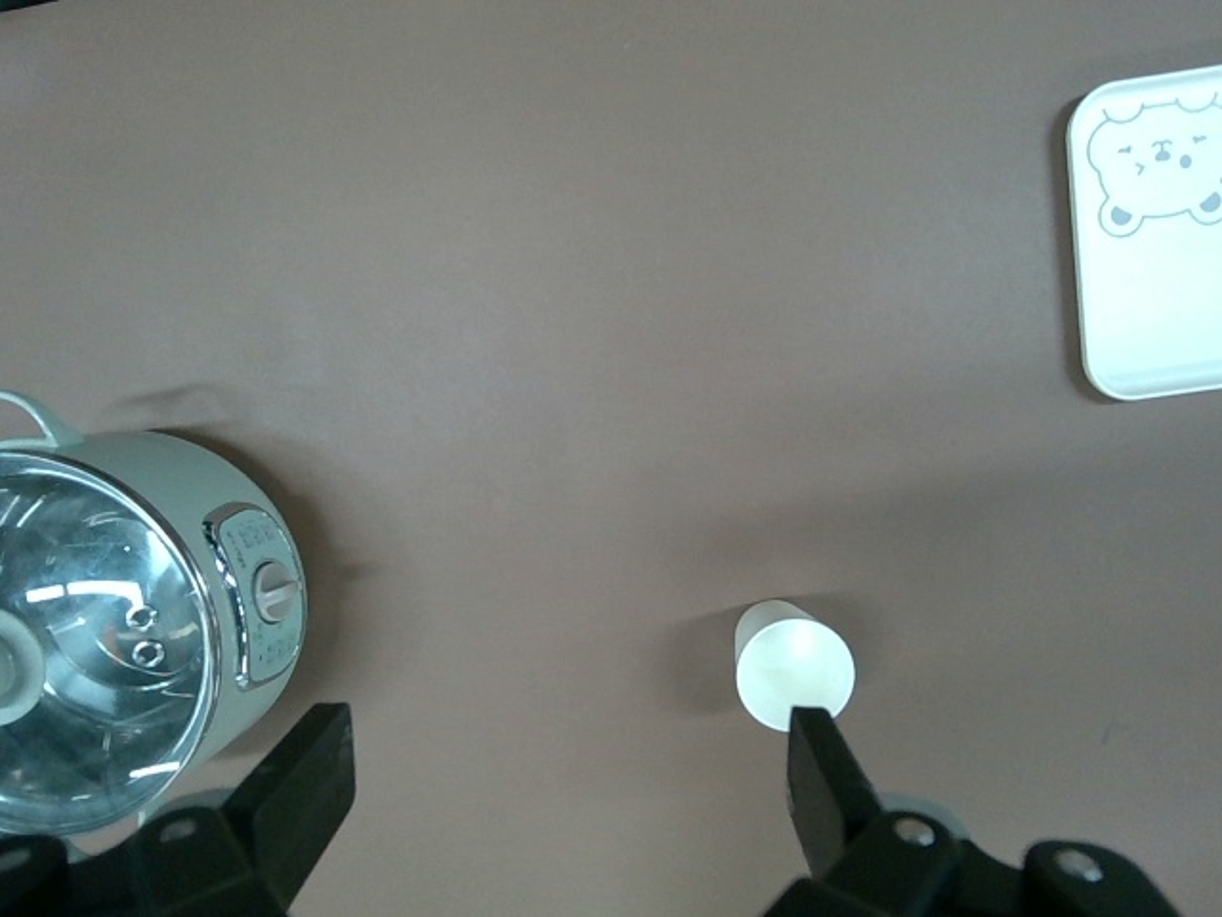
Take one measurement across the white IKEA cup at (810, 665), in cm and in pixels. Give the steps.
Real size ≈ 7.9 cm
Edges: (736, 665), (854, 665)
Apparent size = 854 − 736 = 118 px
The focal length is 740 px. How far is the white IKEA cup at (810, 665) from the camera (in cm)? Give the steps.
Distance from the camera = focal length × real size ÷ apparent size = 740 × 7.9 ÷ 118 = 49.5 cm
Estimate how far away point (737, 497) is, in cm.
55.7
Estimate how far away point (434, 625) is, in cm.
57.4
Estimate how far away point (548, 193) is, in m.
0.538
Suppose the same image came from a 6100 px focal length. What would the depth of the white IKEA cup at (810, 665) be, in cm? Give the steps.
Distance from the camera = focal length × real size ÷ apparent size = 6100 × 7.9 ÷ 118 = 408.4 cm
